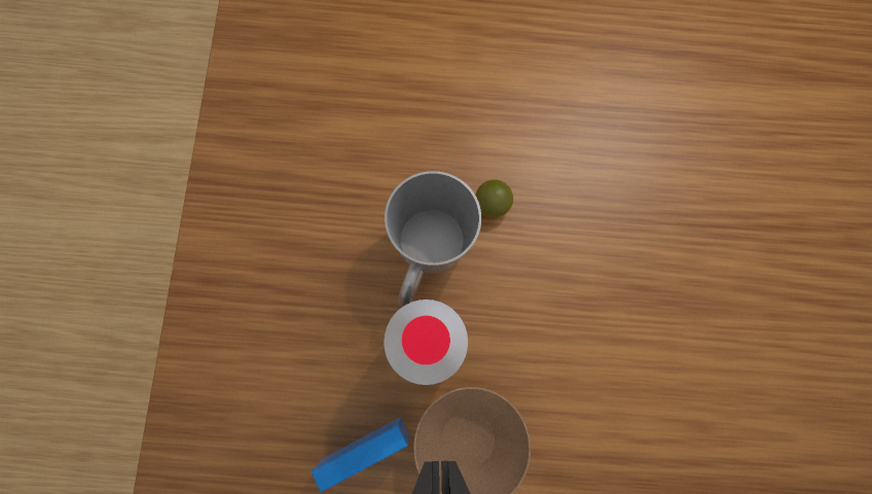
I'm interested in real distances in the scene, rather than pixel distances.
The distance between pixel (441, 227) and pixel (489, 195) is 6 cm.
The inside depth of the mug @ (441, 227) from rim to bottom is 9 cm.
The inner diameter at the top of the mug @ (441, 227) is 7 cm.
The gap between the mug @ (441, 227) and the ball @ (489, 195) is 2 cm.
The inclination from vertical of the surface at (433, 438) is 35 degrees.
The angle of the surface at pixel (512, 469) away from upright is 27 degrees.
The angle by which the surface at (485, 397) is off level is 64 degrees.
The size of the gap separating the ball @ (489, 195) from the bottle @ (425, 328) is 10 cm.
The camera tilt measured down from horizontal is 79 degrees.
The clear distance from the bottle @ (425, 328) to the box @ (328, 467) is 4 cm.
